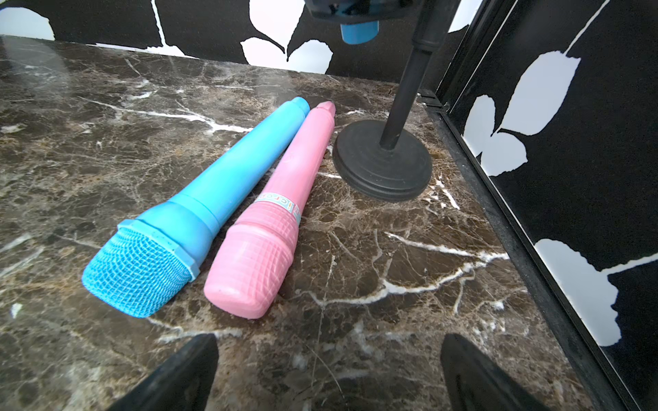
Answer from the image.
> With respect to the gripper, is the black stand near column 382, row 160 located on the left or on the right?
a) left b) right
b
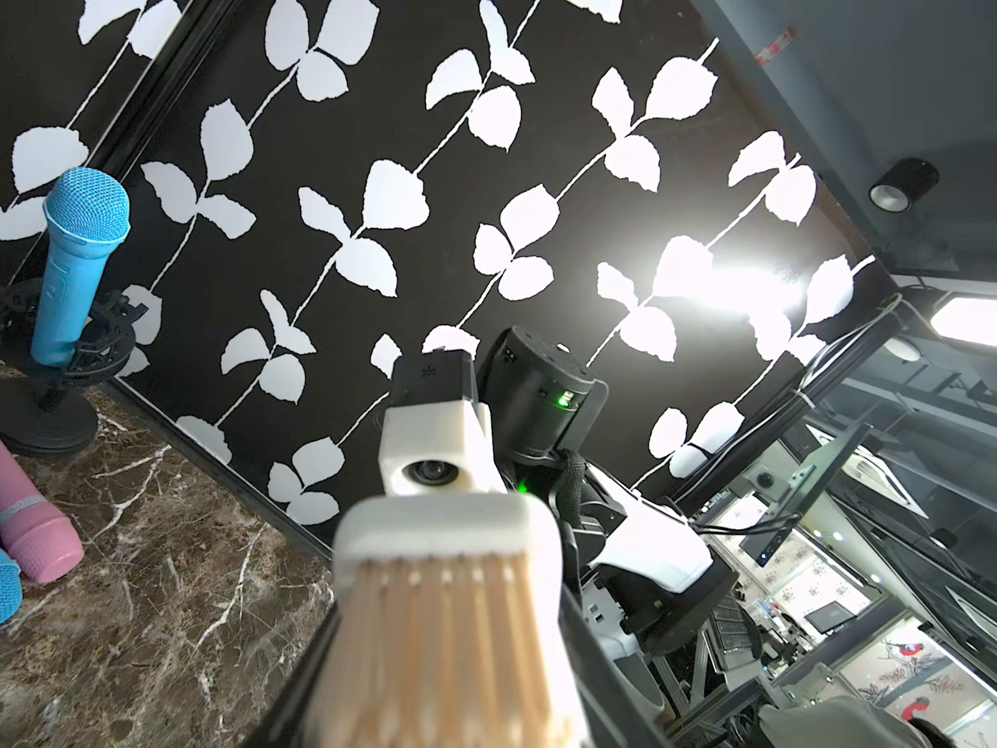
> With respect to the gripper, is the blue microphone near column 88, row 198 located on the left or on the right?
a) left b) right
a
